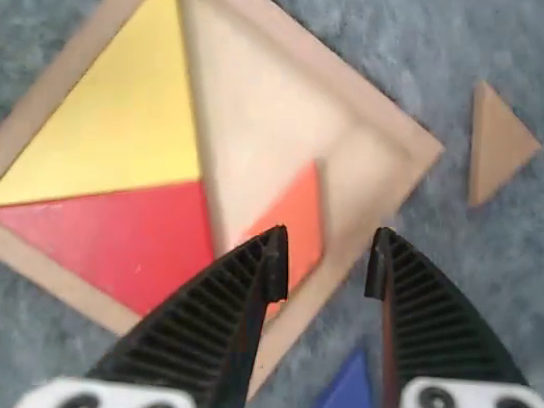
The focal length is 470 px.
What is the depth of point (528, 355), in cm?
19.4
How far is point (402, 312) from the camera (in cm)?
9.6
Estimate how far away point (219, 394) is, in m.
0.080
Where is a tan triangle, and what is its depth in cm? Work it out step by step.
Pixel: (497, 142)
Edges: (471, 142), (540, 146)
Size in pixels = √((540 − 471)² + (146 − 142)²) = 69 px
Actual size ≈ 2.5 cm
Distance = focal length × actual size / size in pixels = 470 × 2.5 / 69 = 17.0 cm
